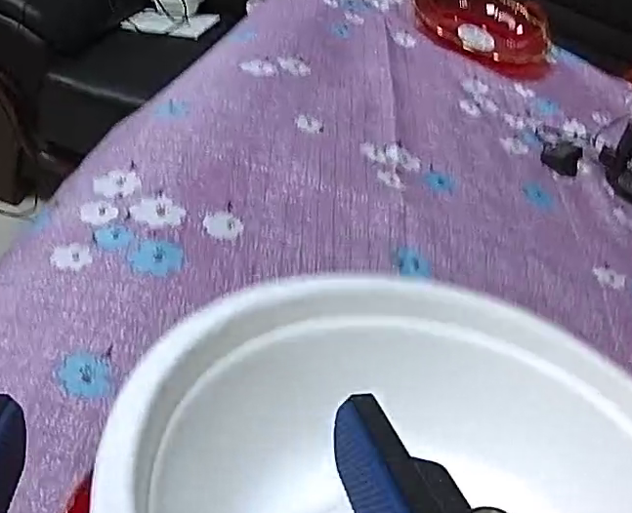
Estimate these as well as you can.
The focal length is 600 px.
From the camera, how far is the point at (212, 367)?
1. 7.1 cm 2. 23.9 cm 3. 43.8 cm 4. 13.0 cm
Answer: 4
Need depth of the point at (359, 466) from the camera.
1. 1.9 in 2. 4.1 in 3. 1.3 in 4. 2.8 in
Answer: 2
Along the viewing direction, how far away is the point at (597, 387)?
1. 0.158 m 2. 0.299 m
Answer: 1
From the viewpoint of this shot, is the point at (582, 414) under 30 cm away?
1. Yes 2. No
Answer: 1
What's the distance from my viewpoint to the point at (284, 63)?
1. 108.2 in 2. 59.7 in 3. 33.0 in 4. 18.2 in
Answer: 4
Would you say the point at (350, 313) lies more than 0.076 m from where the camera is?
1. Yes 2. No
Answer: 1
